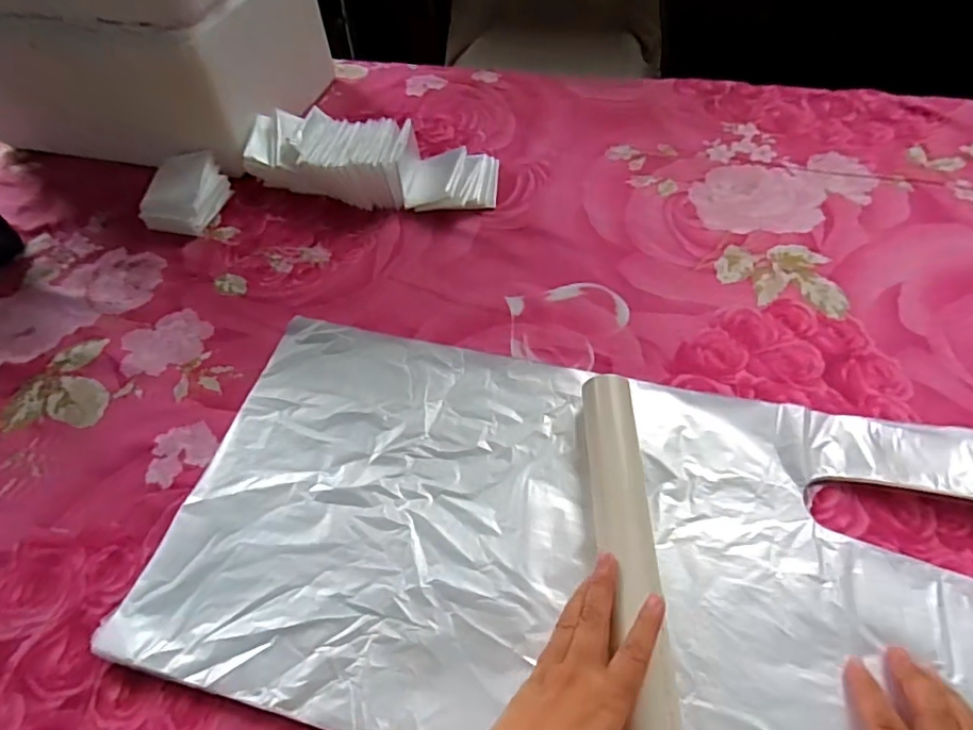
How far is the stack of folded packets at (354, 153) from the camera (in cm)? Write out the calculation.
Edges: (245, 145), (497, 181)
Actual size: about 29.8 cm
Size in the image = sqrt((497 - 245)^2 + (181 - 145)^2) = 255 px
Focal length: about 590 px
Distance from the camera = focal length * actual size / size in the image = 590 * 29.8 / 255 = 68.9 cm
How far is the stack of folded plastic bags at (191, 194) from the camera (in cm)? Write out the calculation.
Edges: (144, 194), (232, 194)
Actual size: about 10.1 cm
Size in the image = 232 - 144 = 88 px
Distance from the camera = focal length * actual size / size in the image = 590 * 10.1 / 88 = 67.7 cm
